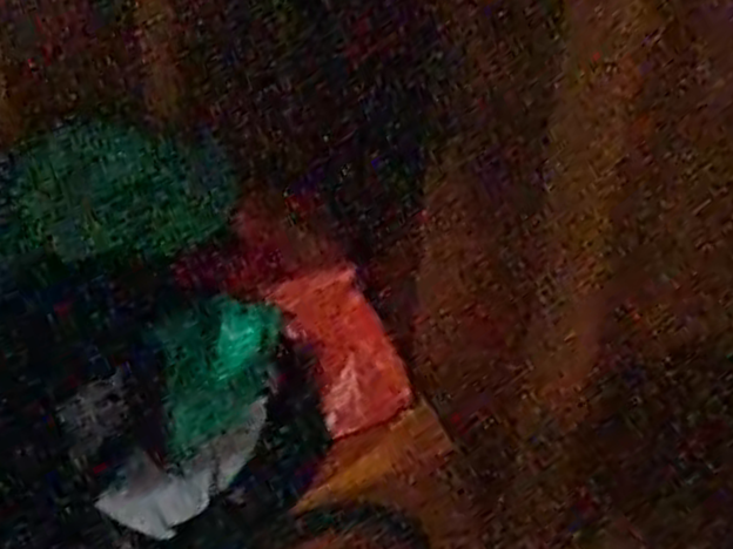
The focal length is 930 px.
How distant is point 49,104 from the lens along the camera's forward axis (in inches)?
26.51

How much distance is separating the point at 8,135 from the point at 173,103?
0.124 meters

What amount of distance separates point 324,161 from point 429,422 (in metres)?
0.200

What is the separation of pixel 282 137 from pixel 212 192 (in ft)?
0.235

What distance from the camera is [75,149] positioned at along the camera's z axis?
68.3cm

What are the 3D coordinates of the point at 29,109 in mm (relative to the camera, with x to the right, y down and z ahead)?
(-243, -119, 673)

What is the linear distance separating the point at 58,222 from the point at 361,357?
0.245 metres

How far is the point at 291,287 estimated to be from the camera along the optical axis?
0.669m

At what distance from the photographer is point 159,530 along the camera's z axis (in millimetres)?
513

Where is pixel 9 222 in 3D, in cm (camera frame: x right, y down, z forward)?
(-26.3, -3.8, 68.6)

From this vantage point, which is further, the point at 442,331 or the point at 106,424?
the point at 442,331

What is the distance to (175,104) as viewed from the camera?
66.5cm

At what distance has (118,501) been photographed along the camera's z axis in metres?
0.513

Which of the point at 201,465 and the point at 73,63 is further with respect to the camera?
the point at 73,63

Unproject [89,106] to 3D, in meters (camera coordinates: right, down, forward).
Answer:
(-0.200, -0.122, 0.674)

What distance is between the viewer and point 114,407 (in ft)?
1.808

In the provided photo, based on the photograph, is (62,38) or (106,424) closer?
(106,424)

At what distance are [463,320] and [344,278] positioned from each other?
3.59 inches

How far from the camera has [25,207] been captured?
2.250 ft

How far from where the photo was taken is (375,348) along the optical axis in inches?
26.42

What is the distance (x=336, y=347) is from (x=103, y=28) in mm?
278
